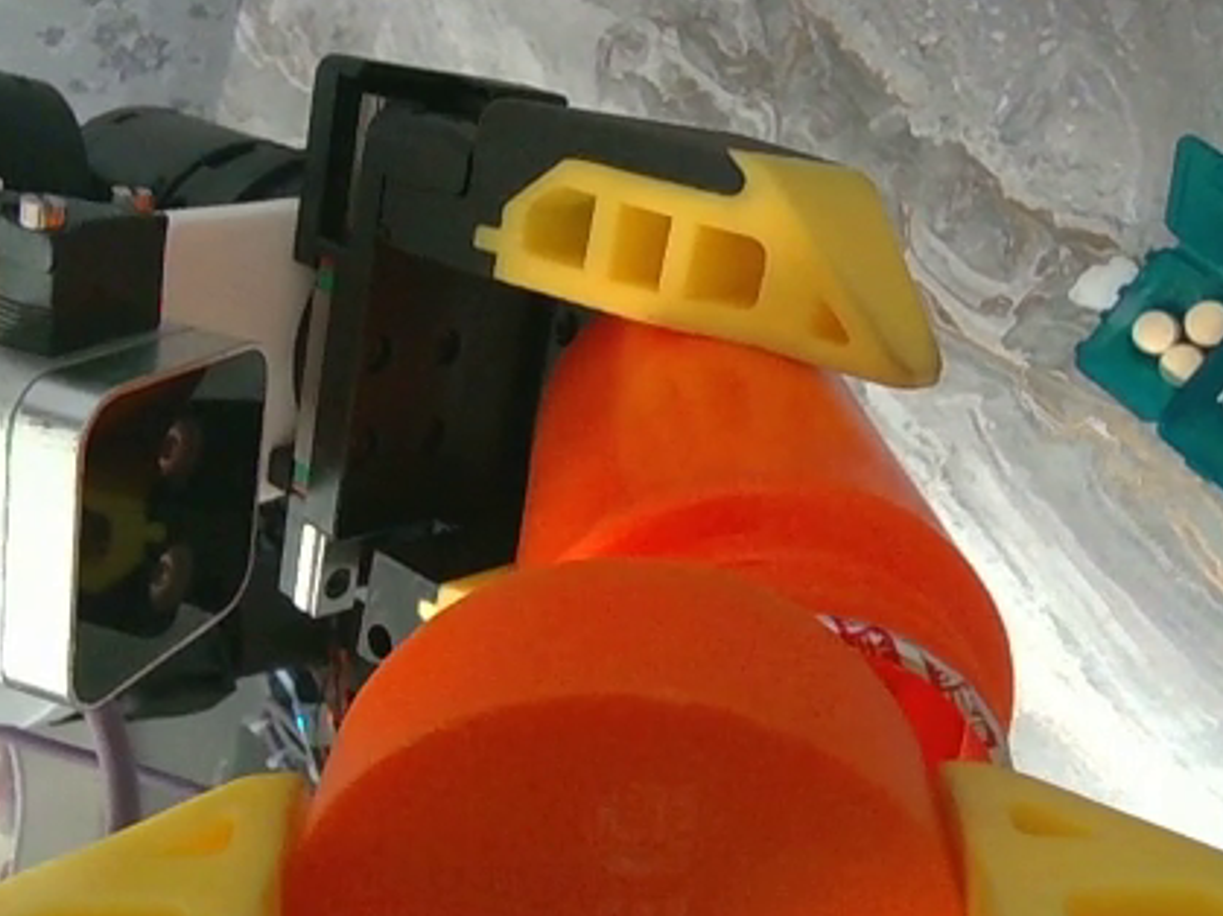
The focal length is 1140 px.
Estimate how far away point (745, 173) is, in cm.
15.1
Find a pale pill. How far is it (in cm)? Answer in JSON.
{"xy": [1157, 331], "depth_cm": 29.1}
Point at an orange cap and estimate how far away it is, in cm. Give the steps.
Location: (623, 856)
Opposite edges: (305, 832), (941, 832)
Size in pixels = 941 − 305 = 636 px
Real size ≈ 4.2 cm
Distance from the camera = focal length × real size ÷ size in pixels = 1140 × 4.2 ÷ 636 = 7.5 cm
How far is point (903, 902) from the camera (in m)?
0.08
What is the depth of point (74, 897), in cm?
7.2
